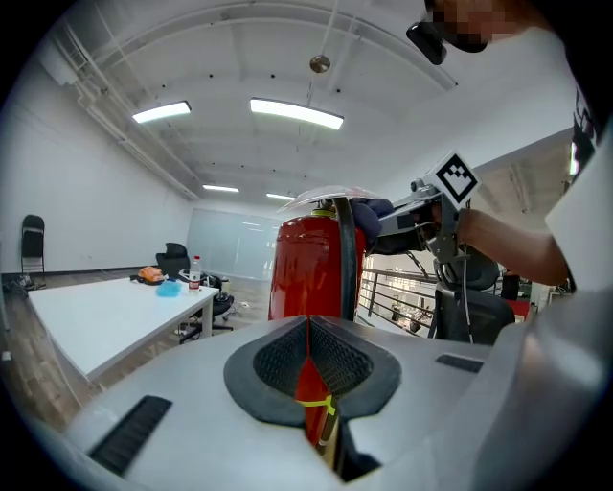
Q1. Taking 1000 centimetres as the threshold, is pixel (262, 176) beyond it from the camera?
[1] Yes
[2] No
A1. 2

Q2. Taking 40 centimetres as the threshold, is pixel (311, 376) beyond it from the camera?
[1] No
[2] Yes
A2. 1

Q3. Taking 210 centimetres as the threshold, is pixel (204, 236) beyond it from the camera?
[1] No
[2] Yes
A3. 2

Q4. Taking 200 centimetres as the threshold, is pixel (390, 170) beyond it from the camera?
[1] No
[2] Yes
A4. 2

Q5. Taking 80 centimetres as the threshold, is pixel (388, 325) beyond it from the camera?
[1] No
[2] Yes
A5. 2

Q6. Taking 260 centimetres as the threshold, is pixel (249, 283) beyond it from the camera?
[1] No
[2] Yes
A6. 2

